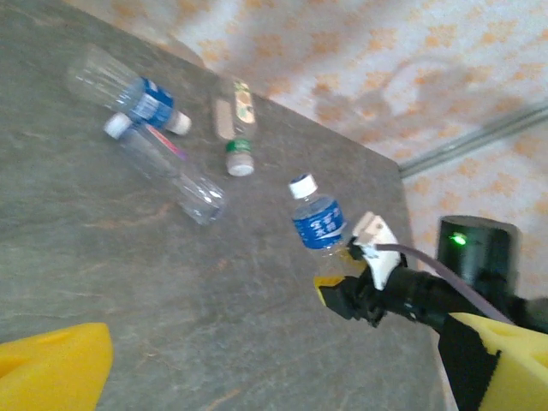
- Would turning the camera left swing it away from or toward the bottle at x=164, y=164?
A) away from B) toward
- B
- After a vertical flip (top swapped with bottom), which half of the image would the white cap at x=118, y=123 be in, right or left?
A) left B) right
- A
